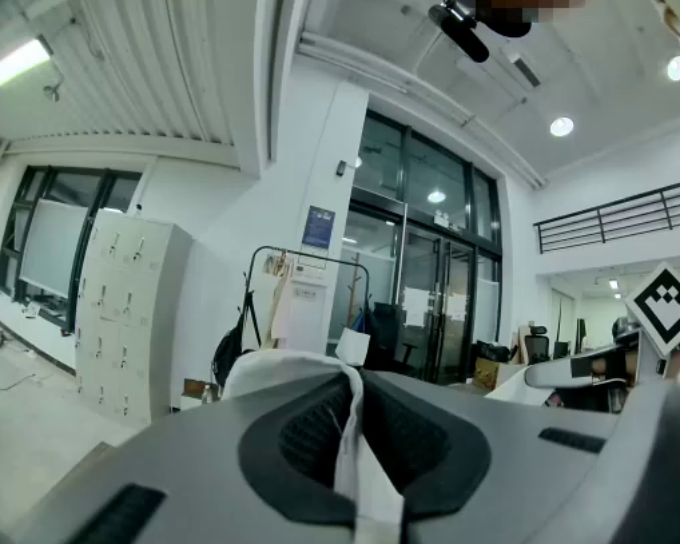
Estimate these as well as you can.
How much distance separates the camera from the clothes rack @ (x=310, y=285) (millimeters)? 2167 mm
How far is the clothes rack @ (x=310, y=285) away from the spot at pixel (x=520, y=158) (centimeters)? 534 cm
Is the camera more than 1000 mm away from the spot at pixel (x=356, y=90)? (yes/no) yes
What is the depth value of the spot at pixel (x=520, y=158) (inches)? 128 in
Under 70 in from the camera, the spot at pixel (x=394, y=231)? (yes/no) no
